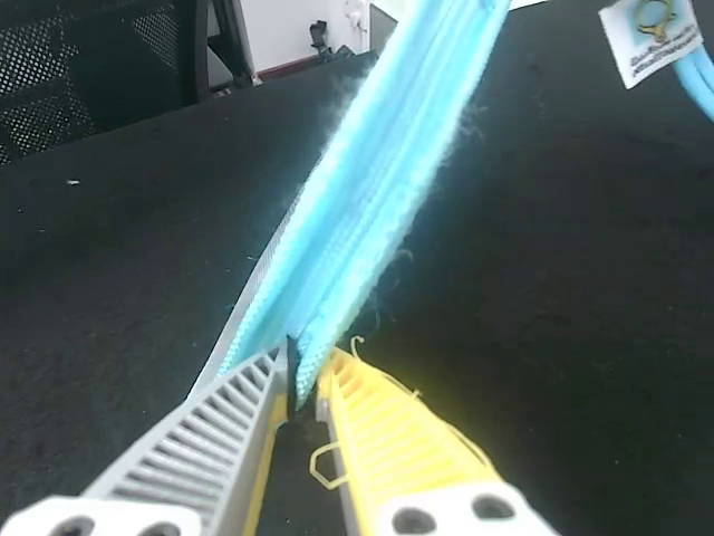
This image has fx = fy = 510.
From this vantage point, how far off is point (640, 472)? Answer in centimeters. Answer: 23.7cm
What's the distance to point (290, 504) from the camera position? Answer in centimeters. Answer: 24.0cm
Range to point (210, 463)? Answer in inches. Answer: 3.4in
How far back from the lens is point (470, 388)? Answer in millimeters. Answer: 272mm
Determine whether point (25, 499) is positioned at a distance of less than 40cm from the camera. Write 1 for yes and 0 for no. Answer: 1
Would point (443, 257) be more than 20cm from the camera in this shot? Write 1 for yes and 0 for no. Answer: 1
